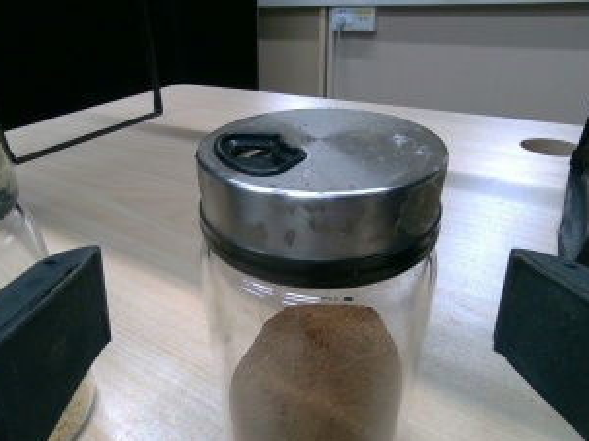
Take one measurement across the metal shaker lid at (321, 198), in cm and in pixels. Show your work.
Actual size ≈ 4.7 cm
Endpoints: (203, 198), (438, 198)
Size in pixels = 438 − 203 = 235 px
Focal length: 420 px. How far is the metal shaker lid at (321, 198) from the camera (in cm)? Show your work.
Distance = focal length × actual size ÷ size in pixels = 420 × 4.7 ÷ 235 = 8.4 cm
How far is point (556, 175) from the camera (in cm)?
32.9
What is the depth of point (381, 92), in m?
1.681
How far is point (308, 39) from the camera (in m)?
1.750
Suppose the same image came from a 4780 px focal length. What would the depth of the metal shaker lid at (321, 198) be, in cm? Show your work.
Distance = focal length × actual size ÷ size in pixels = 4780 × 4.7 ÷ 235 = 95.6 cm
